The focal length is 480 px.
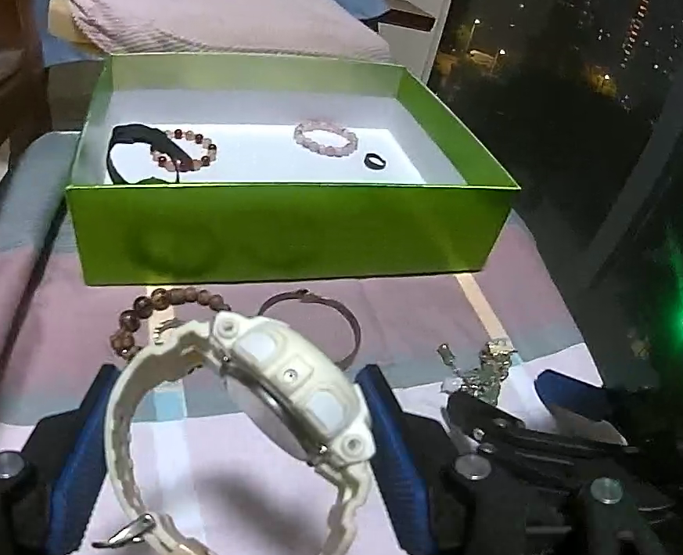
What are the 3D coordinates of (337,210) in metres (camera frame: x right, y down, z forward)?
(-0.002, -0.037, 0.265)

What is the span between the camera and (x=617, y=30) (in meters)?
0.72

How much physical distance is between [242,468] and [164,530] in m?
0.11

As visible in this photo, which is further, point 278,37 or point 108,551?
point 278,37

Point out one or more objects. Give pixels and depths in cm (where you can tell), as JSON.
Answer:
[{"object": "black band", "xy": [128, 152]}, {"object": "white wristwatch", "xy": [285, 394], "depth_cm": 9.4}, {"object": "green box", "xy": [285, 230], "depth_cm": 26.5}, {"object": "pink cushion", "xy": [206, 11], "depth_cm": 44.0}, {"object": "small black ring", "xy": [375, 161]}]

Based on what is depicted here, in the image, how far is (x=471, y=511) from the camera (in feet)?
0.24

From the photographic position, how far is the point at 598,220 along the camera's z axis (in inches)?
33.10

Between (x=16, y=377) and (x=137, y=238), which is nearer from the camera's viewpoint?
(x=16, y=377)

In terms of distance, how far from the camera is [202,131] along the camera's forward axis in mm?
398

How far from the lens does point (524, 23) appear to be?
960mm

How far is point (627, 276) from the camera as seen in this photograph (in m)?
0.77

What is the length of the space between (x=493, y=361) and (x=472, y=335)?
0.02 meters

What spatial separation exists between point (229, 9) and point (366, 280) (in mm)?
355

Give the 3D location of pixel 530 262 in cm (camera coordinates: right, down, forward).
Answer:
(15.3, -1.0, 36.6)

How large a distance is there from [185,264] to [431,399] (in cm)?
15.8

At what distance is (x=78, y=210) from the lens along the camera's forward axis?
216 millimetres

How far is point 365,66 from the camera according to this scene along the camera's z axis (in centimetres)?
41.6

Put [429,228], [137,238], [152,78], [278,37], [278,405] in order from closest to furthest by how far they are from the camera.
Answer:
[278,405], [137,238], [429,228], [152,78], [278,37]
